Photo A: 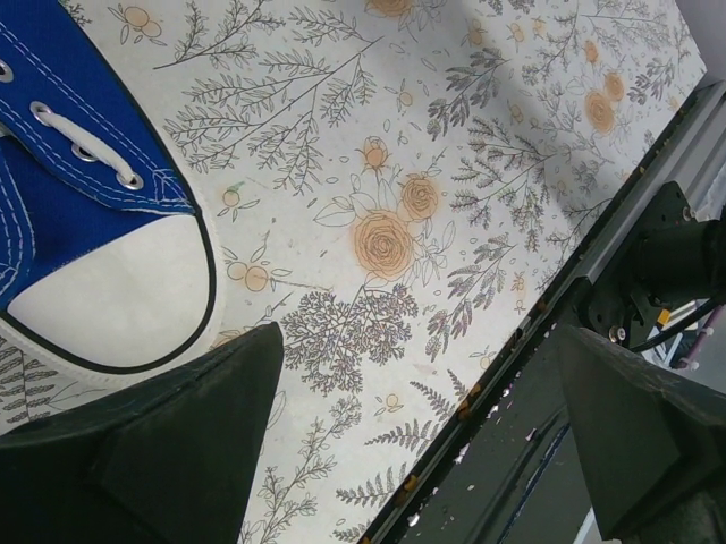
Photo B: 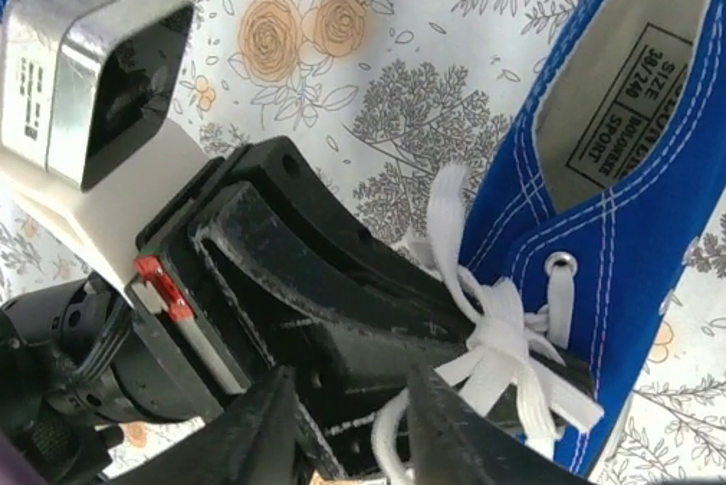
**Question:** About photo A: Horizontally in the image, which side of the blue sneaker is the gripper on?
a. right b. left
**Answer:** a

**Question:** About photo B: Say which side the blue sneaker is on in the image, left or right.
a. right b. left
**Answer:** a

